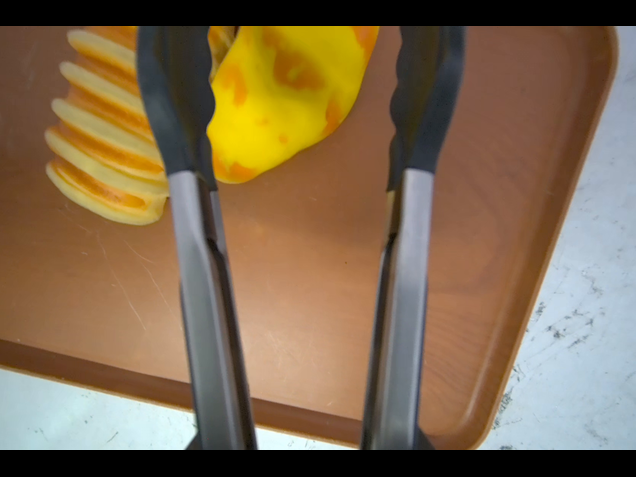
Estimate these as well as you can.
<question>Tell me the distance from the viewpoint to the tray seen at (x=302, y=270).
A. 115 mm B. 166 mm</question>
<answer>B</answer>
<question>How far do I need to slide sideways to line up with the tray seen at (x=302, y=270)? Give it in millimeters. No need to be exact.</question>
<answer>1 mm left</answer>
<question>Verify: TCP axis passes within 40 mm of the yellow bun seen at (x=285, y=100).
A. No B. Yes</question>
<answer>A</answer>
